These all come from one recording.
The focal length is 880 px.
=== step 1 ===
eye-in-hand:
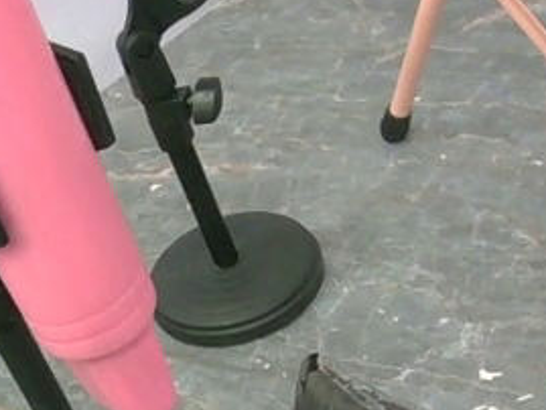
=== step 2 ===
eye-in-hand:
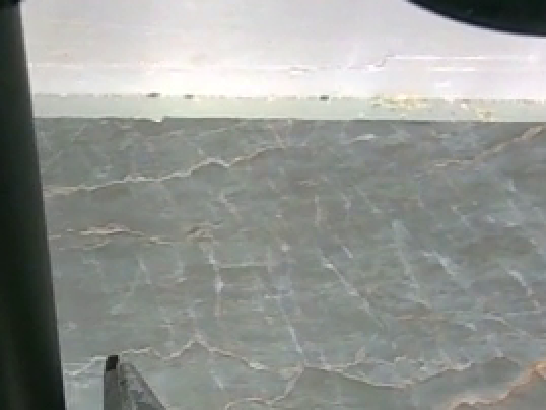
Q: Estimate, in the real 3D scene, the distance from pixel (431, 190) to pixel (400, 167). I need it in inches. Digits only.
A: 0.6
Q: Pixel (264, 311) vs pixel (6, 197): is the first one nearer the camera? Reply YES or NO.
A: NO.
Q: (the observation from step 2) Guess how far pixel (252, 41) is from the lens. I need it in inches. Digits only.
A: 15.5
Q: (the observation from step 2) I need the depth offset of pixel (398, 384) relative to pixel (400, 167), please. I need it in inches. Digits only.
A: -2.6
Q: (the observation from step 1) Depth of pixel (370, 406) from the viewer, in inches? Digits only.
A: 4.8
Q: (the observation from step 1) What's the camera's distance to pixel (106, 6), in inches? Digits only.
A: 36.5
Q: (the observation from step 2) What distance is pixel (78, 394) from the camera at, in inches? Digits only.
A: 11.7
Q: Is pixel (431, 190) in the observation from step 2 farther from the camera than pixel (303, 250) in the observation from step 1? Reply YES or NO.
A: NO.
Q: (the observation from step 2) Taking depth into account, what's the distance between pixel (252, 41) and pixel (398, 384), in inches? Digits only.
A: 6.3
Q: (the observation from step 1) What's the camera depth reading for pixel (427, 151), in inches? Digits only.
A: 25.6
